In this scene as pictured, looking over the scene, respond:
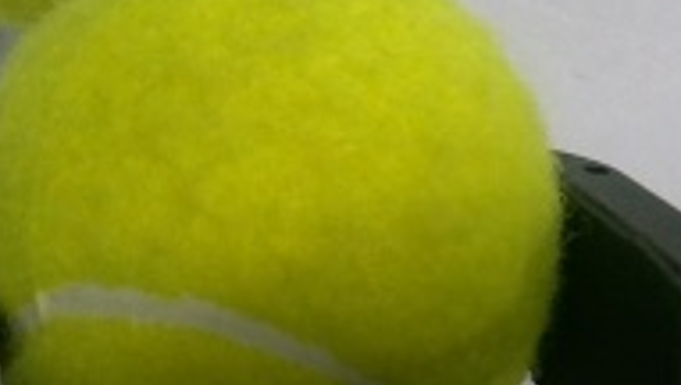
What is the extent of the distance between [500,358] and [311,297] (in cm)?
2.2

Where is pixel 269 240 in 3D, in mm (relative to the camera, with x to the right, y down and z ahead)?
(-6, 4, 67)

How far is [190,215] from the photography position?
0.067 metres

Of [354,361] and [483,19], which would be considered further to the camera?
[483,19]

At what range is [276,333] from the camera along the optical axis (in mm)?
68

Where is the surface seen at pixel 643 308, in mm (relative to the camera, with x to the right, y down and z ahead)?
(30, 12, 83)

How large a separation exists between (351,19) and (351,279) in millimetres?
24

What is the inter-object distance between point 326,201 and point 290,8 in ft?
0.062

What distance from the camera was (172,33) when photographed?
0.238 feet

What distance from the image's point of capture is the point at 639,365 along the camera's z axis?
0.275ft

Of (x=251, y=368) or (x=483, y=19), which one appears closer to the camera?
(x=251, y=368)

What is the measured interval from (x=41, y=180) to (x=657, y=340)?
0.206 feet

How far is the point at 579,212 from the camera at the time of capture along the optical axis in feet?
0.306

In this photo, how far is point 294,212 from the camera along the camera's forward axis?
0.067 meters

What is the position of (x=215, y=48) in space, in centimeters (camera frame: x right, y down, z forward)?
(-1.2, -1.3, 7.1)

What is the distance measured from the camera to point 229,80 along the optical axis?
0.228 feet

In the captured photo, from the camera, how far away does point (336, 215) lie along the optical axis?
6.8cm

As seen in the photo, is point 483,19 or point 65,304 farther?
point 483,19

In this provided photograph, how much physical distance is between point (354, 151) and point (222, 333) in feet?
0.065

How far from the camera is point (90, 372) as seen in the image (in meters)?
0.071
